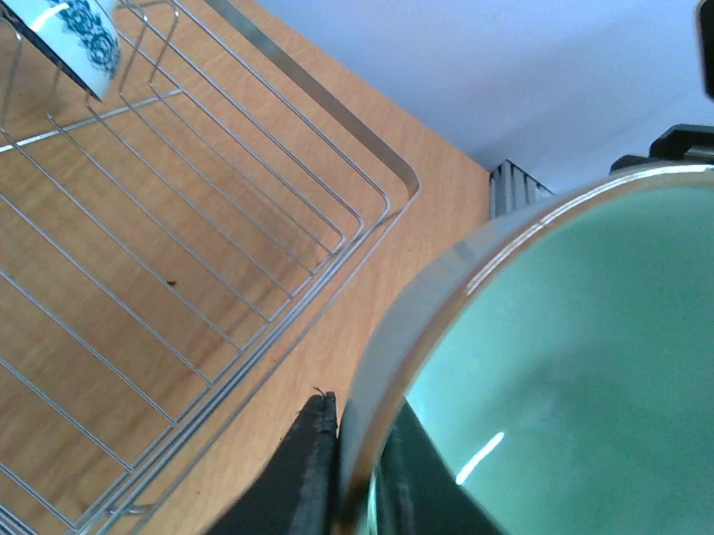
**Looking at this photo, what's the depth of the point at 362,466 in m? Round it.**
Roughly 0.07 meters.

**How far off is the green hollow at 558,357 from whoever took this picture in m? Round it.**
Roughly 0.13 meters.

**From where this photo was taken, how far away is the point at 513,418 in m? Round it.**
Roughly 0.13 meters.

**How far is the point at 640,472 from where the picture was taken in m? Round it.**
Roughly 0.13 meters.

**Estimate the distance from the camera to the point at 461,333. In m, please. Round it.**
Roughly 0.11 meters.

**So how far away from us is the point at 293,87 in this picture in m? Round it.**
Roughly 0.52 meters.

